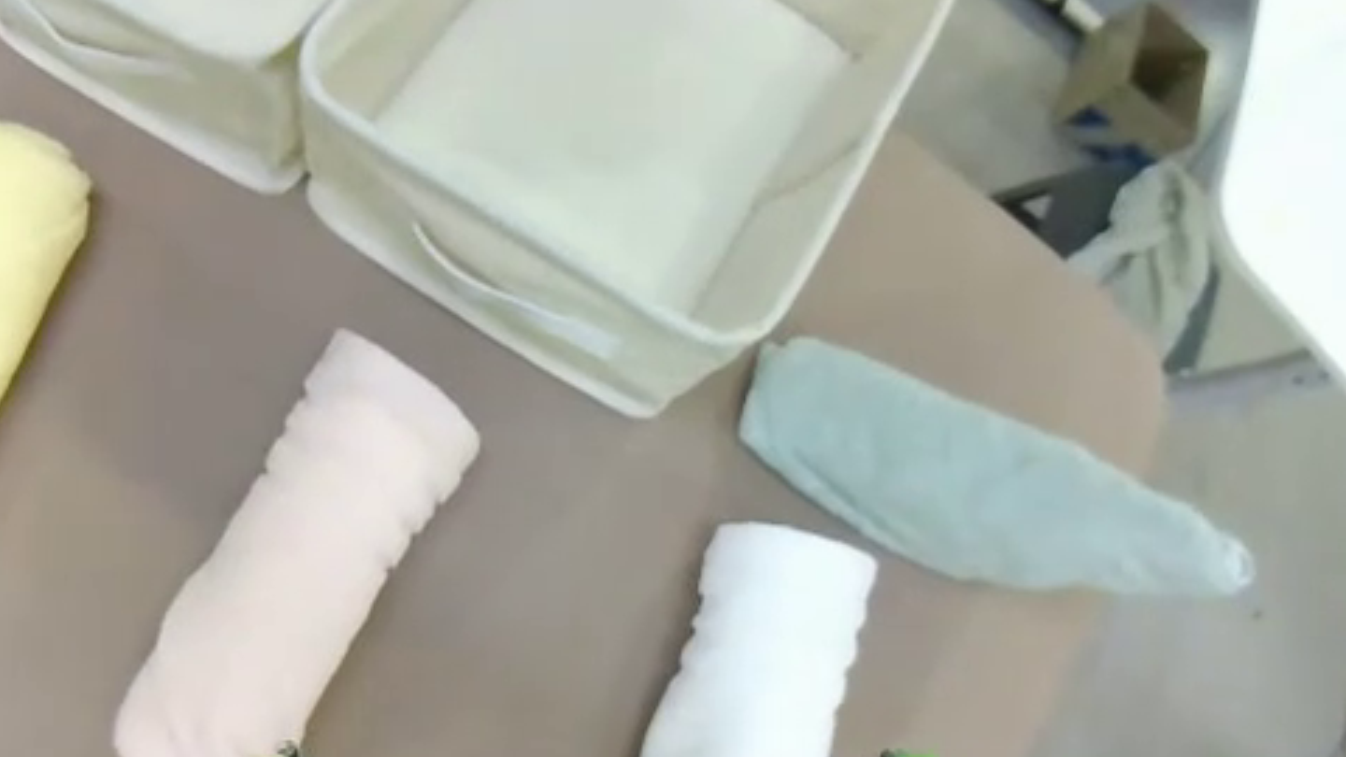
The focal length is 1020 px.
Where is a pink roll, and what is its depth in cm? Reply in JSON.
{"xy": [374, 449], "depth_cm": 42.6}
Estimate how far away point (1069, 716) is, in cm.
160.1
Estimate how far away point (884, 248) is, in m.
0.561
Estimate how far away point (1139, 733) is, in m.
1.630
